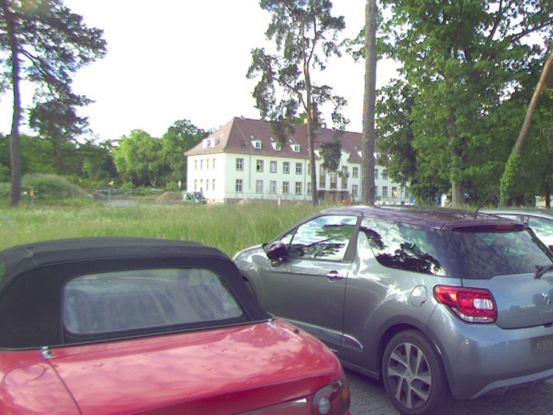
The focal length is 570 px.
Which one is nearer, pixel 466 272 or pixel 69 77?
pixel 466 272

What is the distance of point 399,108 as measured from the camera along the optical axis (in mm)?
69915

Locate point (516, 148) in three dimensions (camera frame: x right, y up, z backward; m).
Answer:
(17.49, 4.13, -39.32)

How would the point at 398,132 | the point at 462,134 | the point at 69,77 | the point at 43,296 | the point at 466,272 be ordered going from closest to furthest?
the point at 466,272, the point at 43,296, the point at 462,134, the point at 69,77, the point at 398,132

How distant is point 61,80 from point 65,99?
5.38ft

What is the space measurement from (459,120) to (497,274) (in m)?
39.2

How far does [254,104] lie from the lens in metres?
54.2

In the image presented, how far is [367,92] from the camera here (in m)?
19.5

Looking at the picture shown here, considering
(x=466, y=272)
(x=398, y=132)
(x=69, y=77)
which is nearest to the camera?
(x=466, y=272)

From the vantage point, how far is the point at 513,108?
39831 millimetres

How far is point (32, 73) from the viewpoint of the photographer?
45827mm

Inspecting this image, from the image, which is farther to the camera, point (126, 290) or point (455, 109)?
point (455, 109)

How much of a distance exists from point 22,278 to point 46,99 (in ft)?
151

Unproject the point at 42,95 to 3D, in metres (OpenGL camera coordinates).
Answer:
(-17.11, 8.04, -45.94)

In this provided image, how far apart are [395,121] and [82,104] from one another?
4041 centimetres

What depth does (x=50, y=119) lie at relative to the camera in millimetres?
45841

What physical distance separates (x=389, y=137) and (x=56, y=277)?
66.9 m

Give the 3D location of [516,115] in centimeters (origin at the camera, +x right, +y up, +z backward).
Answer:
(1767, 651, -3975)

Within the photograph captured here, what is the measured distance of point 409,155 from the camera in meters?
70.6

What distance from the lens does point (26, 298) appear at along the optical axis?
3731mm

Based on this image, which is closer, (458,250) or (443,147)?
(458,250)

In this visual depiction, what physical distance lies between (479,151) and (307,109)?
16.7 meters

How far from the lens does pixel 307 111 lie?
53.7 m
